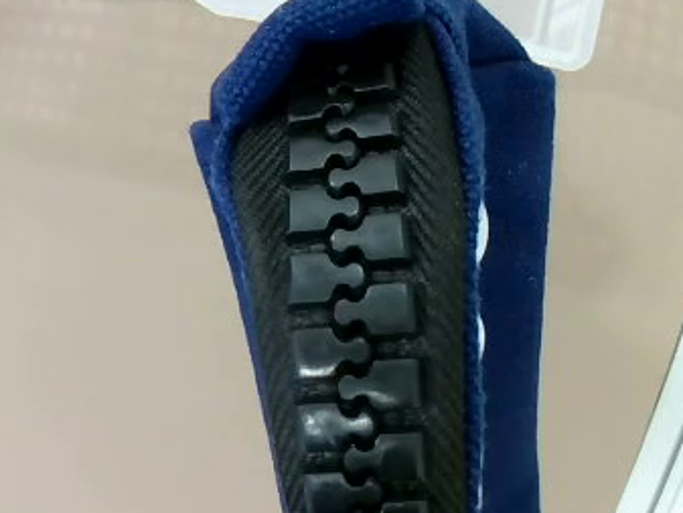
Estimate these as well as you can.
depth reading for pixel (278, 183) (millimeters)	78
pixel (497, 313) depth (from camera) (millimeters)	157
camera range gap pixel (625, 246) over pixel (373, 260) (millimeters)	271
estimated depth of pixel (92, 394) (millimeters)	400
